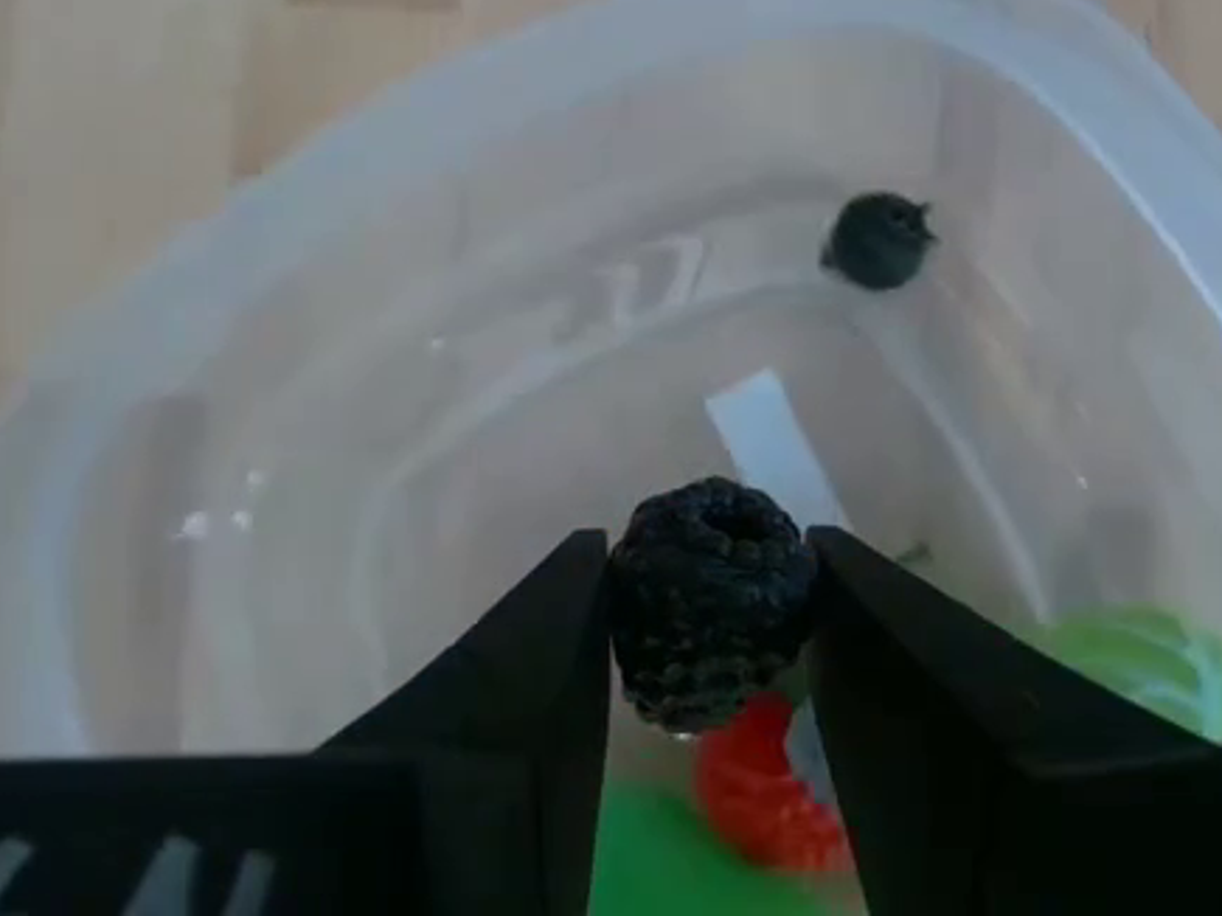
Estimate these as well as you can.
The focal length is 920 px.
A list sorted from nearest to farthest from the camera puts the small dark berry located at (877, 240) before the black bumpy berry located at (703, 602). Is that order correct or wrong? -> wrong
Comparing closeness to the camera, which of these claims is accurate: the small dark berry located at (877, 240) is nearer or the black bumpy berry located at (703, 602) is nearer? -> the black bumpy berry is nearer
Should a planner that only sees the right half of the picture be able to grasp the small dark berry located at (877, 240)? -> yes
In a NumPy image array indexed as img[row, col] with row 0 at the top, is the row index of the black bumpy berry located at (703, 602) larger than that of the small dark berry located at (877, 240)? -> yes
